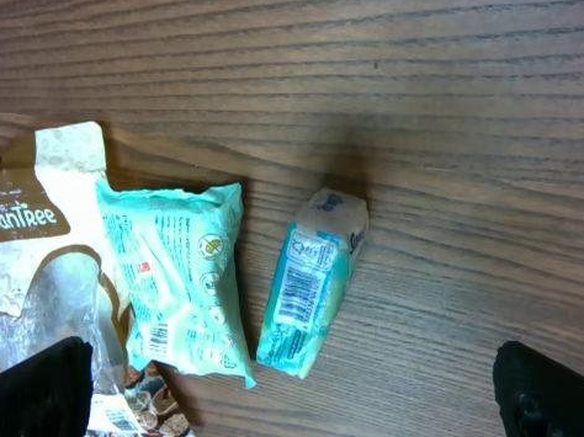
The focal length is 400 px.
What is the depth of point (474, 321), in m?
0.199
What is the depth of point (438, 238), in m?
0.190
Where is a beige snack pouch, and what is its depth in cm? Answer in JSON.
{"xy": [20, 216], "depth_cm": 24.8}
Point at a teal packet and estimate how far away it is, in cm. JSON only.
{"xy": [324, 240], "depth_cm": 14.9}
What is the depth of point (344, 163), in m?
0.192
